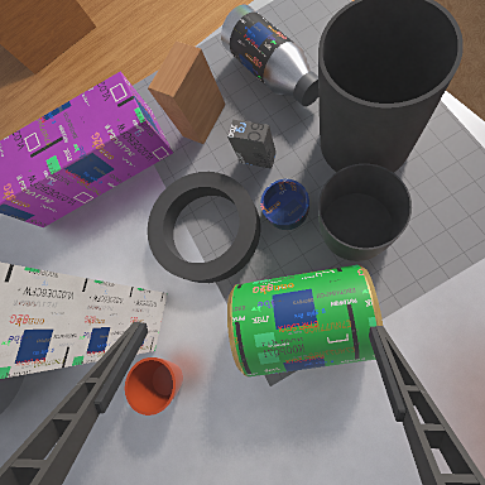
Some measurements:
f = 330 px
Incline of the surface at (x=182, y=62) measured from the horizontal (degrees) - 1°
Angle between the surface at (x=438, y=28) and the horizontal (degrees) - 90°
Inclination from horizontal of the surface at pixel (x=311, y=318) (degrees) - 1°
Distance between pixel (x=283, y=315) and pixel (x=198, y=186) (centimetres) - 16.1 centimetres
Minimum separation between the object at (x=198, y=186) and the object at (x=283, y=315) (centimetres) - 2.1 centimetres
